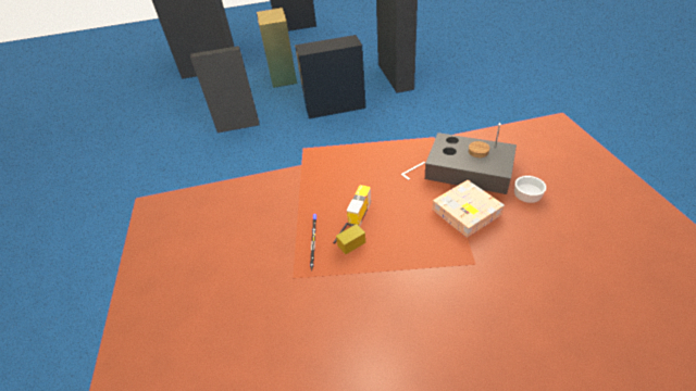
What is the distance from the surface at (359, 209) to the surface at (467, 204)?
approximately 22.0 cm
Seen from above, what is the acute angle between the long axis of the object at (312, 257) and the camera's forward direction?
approximately 3 deg
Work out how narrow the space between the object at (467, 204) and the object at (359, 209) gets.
approximately 13.2 cm
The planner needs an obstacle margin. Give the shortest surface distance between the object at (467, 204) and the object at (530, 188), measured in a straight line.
approximately 6.1 cm
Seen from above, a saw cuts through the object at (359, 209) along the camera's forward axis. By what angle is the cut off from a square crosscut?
approximately 69 deg
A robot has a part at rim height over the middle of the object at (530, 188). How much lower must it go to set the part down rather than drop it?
approximately 1.9 cm
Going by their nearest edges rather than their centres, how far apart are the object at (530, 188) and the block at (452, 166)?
approximately 1.1 cm
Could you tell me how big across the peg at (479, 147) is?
approximately 4.5 cm
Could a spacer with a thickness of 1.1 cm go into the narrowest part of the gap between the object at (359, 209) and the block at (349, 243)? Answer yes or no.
yes
